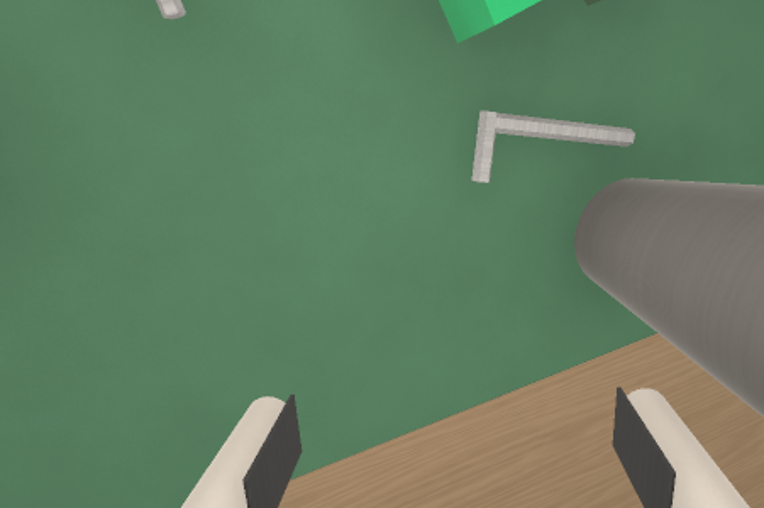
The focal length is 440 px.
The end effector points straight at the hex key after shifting 0.031 m right and 0.072 m up.
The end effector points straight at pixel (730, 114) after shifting 0.122 m right and 0.078 m up.
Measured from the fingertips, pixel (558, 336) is 0.097 m away.
